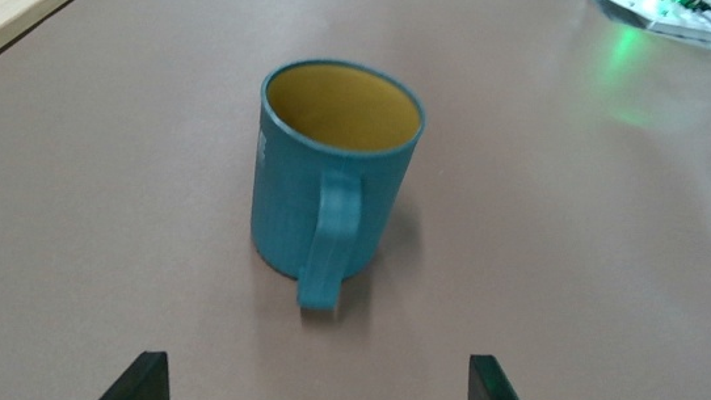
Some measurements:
In the end effector's own frame, reaching the cup at (341, 126) takes a move of 0.1 inches to the right, 3.0 inches up and 5.1 inches forward.
